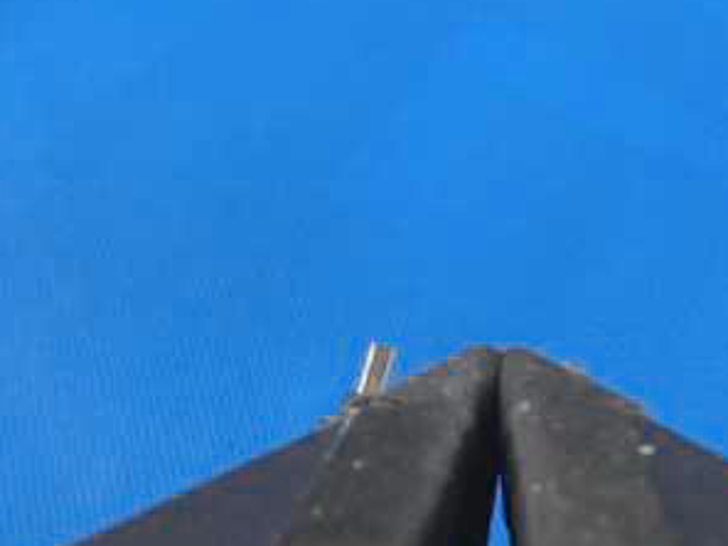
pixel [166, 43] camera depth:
32.4 cm
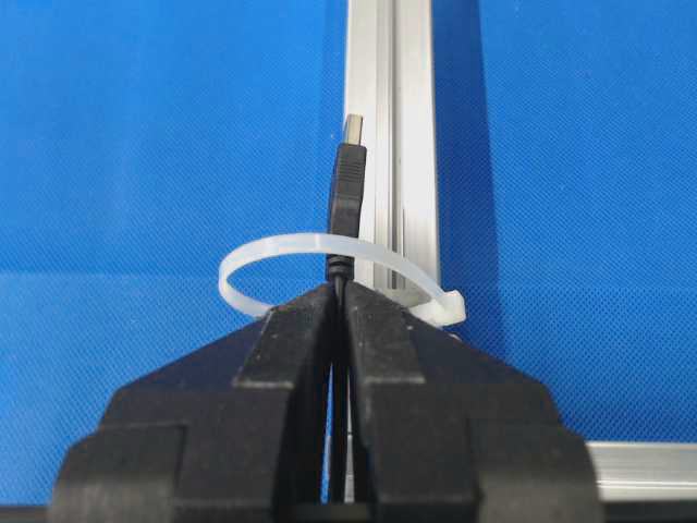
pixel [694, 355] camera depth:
21.4 cm
